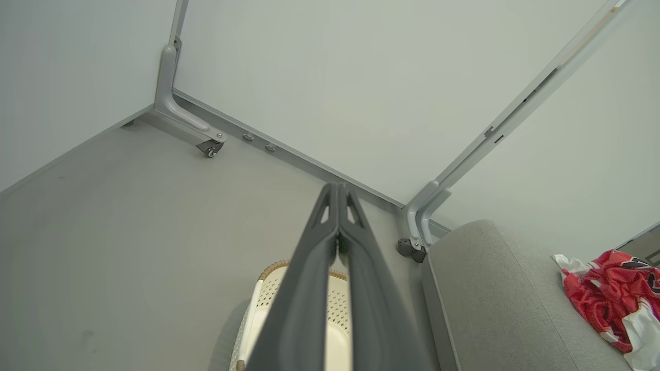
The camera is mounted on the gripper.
Input: Is the camera closer to the spot at [529, 198] than to the spot at [96, 323]?
Output: No.
Input: How far back from the spot at [150, 254] is the spot at [588, 72] along the optical axis? Report lengths in inches.
Output: 7.7 inches.
Input: What is the distance between the camera and the spot at [282, 141]? Report lengths in inches.
Output: 34.5 inches.
Input: Quick one: the spot at [475, 125] nearer the lens than the spot at [181, 167]?
Output: No.
Input: Determine the distance from the spot at [282, 141] to the spot at [96, 323]. Report lengths in inches.
Output: 25.5 inches.
Input: Distance from the spot at [529, 198] to the spot at [150, 254]? Report lengths in inches.
Output: 48.3 inches.
